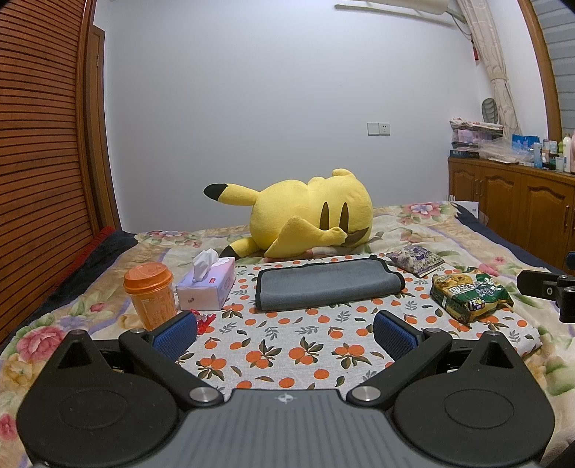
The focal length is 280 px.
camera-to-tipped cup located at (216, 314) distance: Not found.
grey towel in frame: Yes.
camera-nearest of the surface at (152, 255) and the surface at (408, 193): The surface at (152, 255).
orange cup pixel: (150, 295)
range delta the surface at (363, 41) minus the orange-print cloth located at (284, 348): 1.199 meters.
